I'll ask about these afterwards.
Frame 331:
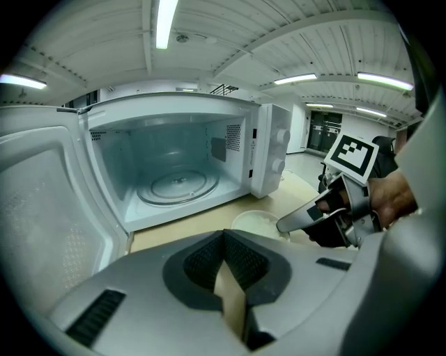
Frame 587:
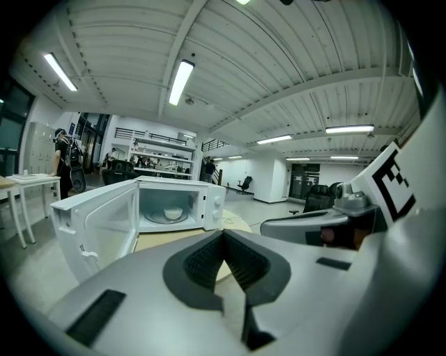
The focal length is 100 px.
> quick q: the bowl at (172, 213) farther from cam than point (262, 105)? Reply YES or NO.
NO
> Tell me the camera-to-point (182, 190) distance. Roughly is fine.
about 19 inches
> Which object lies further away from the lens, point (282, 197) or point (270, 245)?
point (282, 197)
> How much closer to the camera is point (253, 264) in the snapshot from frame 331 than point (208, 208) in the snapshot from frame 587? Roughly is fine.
19 inches
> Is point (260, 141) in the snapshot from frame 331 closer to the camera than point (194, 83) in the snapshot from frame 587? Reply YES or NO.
YES
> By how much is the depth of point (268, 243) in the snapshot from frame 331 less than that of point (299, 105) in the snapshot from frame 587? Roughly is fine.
71 inches
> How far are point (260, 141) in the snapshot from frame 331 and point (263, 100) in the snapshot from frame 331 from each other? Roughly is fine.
about 239 inches
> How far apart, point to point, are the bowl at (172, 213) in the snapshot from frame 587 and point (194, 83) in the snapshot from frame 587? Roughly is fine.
about 100 inches
